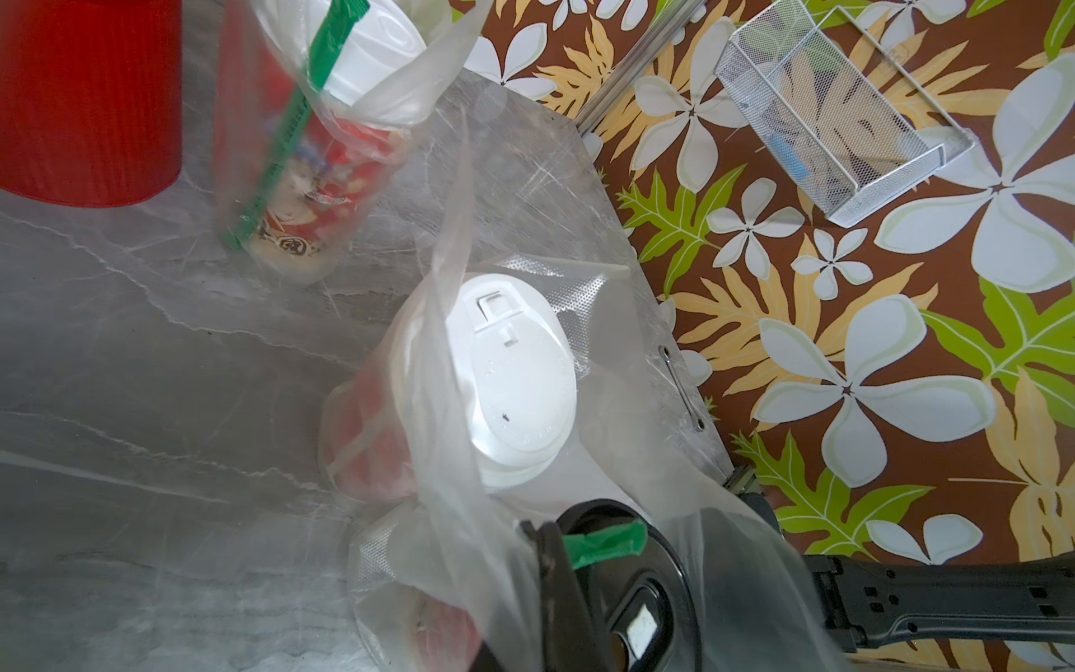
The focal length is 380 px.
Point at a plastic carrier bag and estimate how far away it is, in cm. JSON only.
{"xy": [333, 73], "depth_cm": 17.3}
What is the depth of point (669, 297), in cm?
74.9
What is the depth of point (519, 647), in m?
0.061
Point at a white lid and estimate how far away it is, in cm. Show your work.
Pixel: (513, 360)
Edges: (492, 274), (540, 472)
Span in pixels = sqrt((540 - 492)^2 + (472 - 274)^2) = 204 px
Physical span ≈ 8.1 cm
Depth = focal length * physical span / span in pixels = 380 * 8.1 / 204 = 15.1 cm
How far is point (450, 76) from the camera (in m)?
0.204
